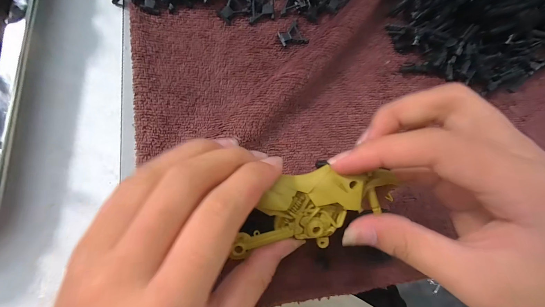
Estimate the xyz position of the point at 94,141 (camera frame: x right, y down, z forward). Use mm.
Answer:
(-120, -8, 156)

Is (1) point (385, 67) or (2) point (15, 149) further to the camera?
(1) point (385, 67)

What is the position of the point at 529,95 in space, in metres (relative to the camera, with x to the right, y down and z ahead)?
(0.226, -0.051, 0.204)

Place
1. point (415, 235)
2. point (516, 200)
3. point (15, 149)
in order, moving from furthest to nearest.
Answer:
point (15, 149) → point (415, 235) → point (516, 200)

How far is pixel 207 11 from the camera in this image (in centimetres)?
17.3

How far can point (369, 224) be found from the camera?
0.379 feet

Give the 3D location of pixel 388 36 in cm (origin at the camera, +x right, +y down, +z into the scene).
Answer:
(9.6, -9.7, 19.3)

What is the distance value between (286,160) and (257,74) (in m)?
0.07

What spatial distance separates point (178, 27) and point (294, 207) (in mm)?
151

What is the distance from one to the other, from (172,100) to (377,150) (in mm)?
133

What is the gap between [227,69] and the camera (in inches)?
6.73

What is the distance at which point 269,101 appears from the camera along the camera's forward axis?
0.529 ft

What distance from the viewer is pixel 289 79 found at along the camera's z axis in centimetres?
16.4

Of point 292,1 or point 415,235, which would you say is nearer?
point 415,235

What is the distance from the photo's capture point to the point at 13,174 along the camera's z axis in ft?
0.44

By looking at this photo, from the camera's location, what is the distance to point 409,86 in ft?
0.63

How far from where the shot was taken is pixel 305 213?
12.3cm

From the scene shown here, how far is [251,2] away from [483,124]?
0.536 feet

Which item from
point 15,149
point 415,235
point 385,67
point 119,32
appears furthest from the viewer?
point 385,67

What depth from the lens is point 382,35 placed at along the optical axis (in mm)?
193

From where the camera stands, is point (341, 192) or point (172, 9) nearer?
point (341, 192)

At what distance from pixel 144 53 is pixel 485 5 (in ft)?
0.84

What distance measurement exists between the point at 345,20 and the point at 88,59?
0.612 ft
